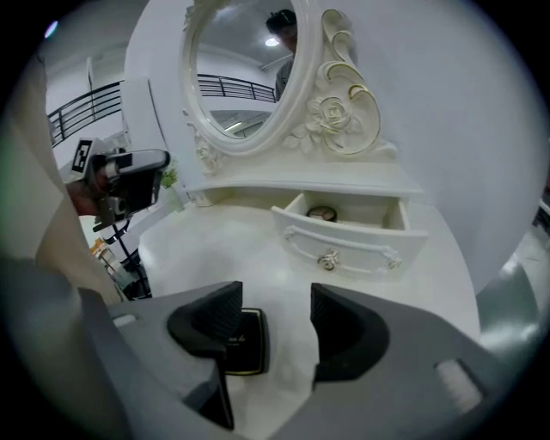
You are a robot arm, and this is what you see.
Input: Which lies at the greater depth: the white worktop at pixel x=215, y=250 or the point at x=381, y=213? Answer in JSON.
Output: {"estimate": "white worktop at pixel x=215, y=250"}
Input: Which lies at the greater depth: the point at x=190, y=225 or the point at x=297, y=115? Answer in JSON.
Output: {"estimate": "point at x=190, y=225"}
Input: Which lies at the greater depth: the point at x=389, y=221 or the point at x=395, y=202? Answer in JSON.
Output: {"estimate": "point at x=389, y=221"}
